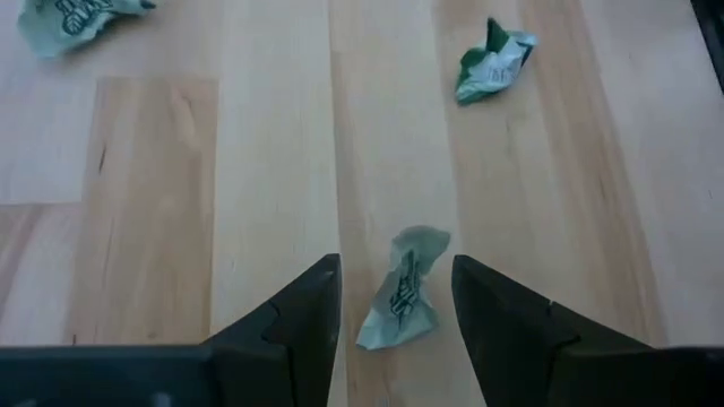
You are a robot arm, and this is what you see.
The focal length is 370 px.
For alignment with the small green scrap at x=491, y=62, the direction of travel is right.
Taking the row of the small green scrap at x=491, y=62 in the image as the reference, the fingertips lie below it.
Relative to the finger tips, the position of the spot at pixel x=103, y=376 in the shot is lower.
